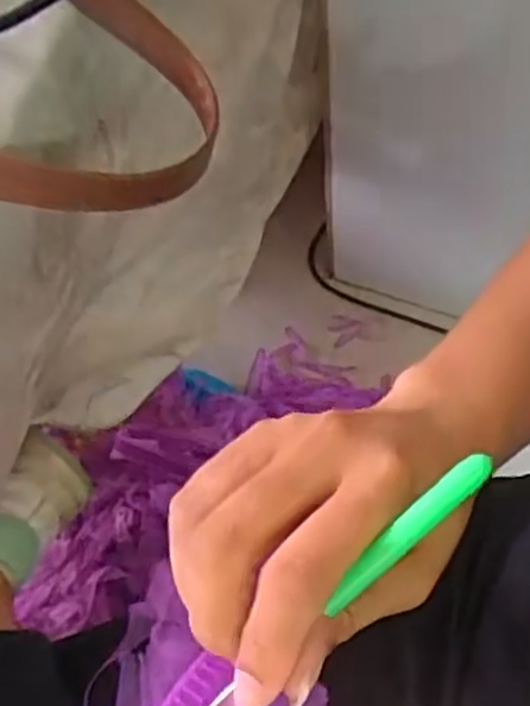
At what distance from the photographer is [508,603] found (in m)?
0.33

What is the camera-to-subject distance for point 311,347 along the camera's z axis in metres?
1.14

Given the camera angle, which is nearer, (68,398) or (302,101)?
(68,398)

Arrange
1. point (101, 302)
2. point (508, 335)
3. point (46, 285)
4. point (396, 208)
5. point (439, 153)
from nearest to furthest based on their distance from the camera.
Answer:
point (508, 335) < point (46, 285) < point (101, 302) < point (439, 153) < point (396, 208)

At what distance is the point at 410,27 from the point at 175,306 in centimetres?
32.4

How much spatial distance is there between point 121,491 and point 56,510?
0.957ft

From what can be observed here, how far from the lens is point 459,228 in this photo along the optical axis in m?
0.87

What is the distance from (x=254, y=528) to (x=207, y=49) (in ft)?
1.73

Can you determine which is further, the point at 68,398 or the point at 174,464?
the point at 174,464

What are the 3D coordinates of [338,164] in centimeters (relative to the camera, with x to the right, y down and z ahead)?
(8.4, -20.0, 92.1)

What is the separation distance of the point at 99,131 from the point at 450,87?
0.42 m

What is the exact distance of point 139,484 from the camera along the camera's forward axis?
2.727 feet

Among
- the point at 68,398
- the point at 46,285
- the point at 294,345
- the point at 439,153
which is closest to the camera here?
the point at 46,285

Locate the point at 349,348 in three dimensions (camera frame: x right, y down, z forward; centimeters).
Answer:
(12.3, -0.2, 114.2)

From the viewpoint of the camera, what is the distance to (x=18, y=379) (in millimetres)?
469

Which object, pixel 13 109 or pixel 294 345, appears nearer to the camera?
pixel 13 109

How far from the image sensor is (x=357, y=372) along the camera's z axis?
1.12 metres

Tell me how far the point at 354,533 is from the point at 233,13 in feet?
1.78

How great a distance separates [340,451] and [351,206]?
76.7 centimetres

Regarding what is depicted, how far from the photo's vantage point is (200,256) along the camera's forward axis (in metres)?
0.79

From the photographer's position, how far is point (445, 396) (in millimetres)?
293

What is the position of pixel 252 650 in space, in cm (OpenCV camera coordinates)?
(-0.4, 8.1, 20.5)

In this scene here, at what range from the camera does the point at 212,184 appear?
747 millimetres
